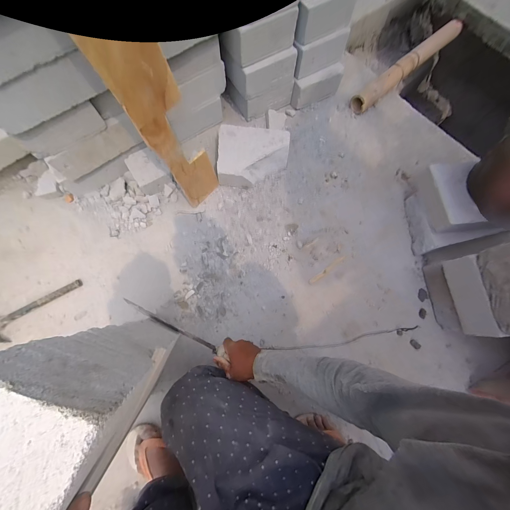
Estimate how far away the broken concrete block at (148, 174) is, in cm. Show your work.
Opposite edges: (135, 152), (161, 190)
Physical size ≈ 16.1 cm
Apparent size = √((161 - 135)² + (190 - 152)²) = 46 px
Focal length ≈ 240 px
Depth = focal length · physical size / apparent size = 240 · 16.1 / 46 = 84.0 cm
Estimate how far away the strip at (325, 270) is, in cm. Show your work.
Opposite edges: (309, 284), (344, 256)
Physical size ≈ 14.6 cm
Apparent size = √((344 - 309)² + (284 - 256)²) = 45 px
Depth = focal length · physical size / apparent size = 240 · 14.6 / 45 = 77.9 cm
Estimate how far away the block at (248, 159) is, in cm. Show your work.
Opposite edges: (217, 155), (288, 155)
Physical size ≈ 25.1 cm
Apparent size = 288 - 217 = 71 px
Depth = focal length · physical size / apparent size = 240 · 25.1 / 71 = 84.8 cm
